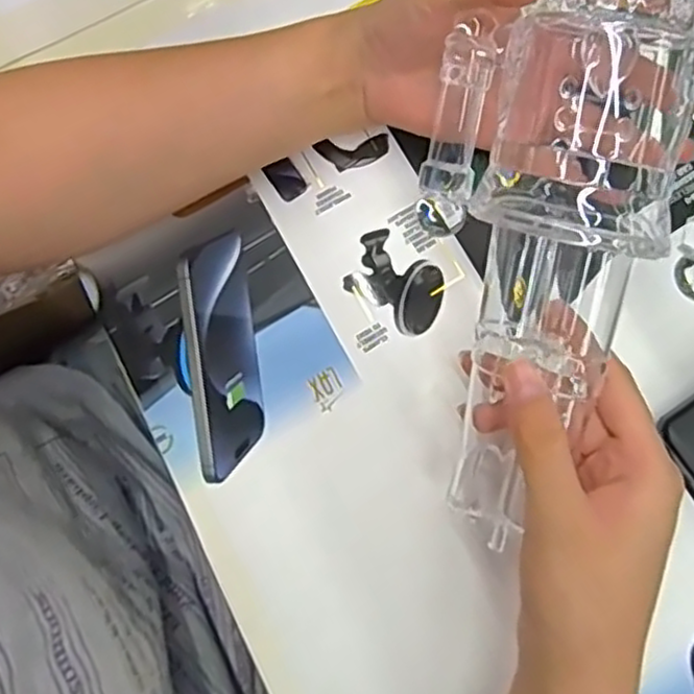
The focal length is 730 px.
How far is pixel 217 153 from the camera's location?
331 mm

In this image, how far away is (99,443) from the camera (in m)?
0.478

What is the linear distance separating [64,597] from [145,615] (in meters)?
0.074

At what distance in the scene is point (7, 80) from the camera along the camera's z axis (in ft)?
1.061

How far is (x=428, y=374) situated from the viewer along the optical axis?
1.192 feet

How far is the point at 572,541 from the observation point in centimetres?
26.9

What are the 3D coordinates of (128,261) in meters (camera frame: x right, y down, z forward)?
(-0.108, -0.048, 0.375)

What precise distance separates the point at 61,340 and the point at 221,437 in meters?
0.234

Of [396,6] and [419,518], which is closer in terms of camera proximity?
[396,6]

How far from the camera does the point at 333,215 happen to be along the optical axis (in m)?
0.372

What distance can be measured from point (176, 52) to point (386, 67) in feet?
0.326

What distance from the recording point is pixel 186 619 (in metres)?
0.445

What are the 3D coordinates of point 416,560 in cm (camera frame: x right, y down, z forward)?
(3.5, 9.3, 37.0)

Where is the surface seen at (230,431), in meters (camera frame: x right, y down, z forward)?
(-0.053, 0.034, 0.372)

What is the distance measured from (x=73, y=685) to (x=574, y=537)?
0.589 ft

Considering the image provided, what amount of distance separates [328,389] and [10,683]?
160mm

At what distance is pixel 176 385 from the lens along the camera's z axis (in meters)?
0.375

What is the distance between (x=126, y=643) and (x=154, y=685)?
23 mm

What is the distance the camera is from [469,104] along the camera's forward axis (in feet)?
0.947
